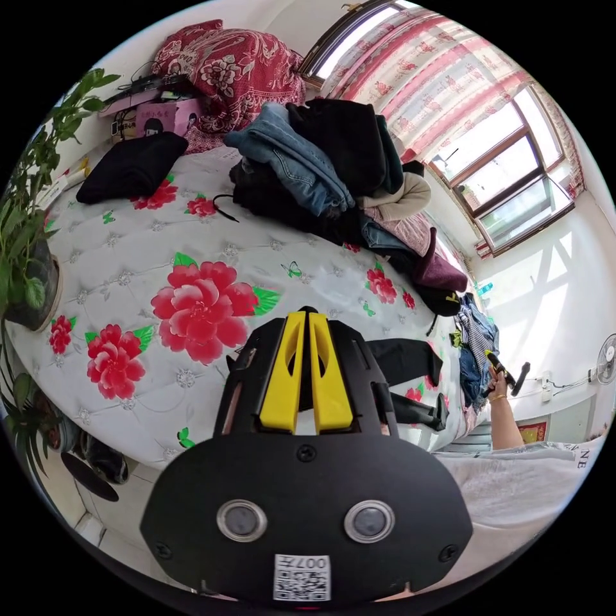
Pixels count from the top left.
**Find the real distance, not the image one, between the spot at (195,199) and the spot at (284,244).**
roughly 375 mm

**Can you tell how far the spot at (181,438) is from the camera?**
roughly 276 mm

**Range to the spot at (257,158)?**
roughly 399 mm

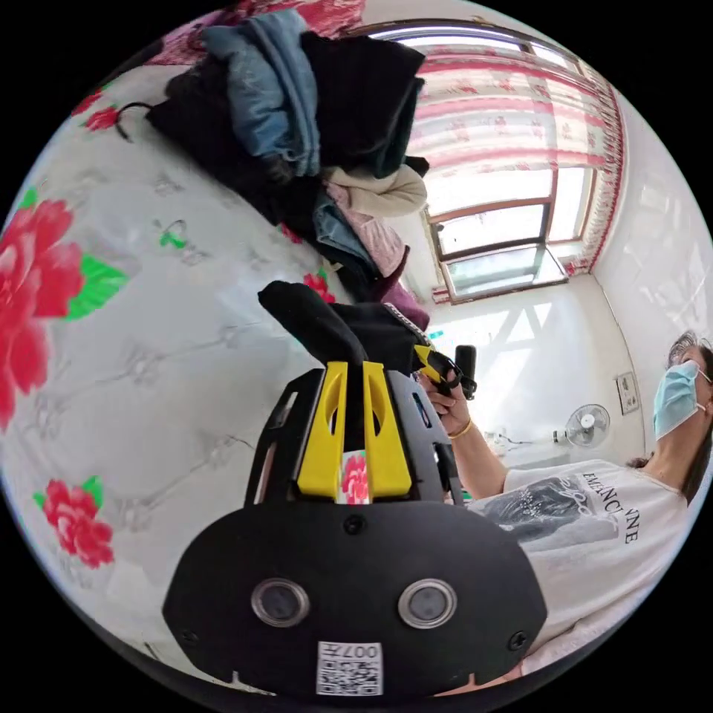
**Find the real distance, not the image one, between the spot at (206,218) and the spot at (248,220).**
roughly 121 mm

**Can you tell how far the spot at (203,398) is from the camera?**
roughly 257 mm

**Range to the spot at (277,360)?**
roughly 420 mm

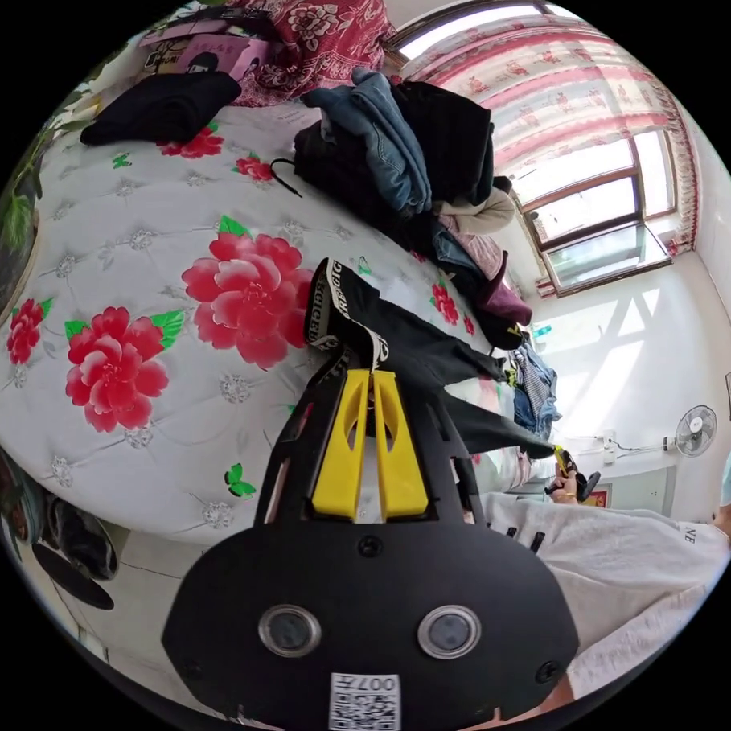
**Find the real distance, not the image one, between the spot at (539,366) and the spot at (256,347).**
roughly 2132 mm

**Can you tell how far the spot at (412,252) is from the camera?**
roughly 814 mm

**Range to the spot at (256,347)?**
roughly 351 mm

